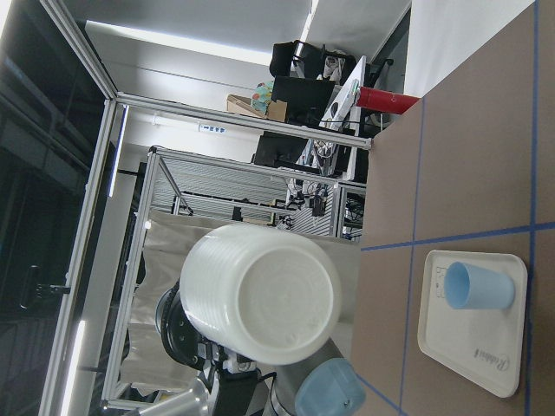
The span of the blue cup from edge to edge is 64mm.
